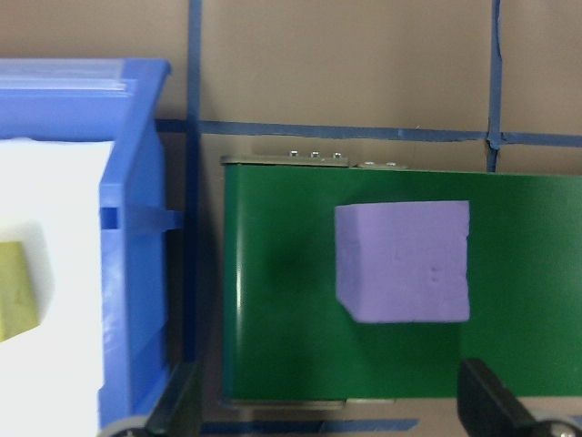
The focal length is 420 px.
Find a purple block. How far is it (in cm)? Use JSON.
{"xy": [403, 261], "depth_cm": 22.7}
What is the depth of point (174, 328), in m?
0.33
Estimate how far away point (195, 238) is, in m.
0.33
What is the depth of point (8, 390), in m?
0.29
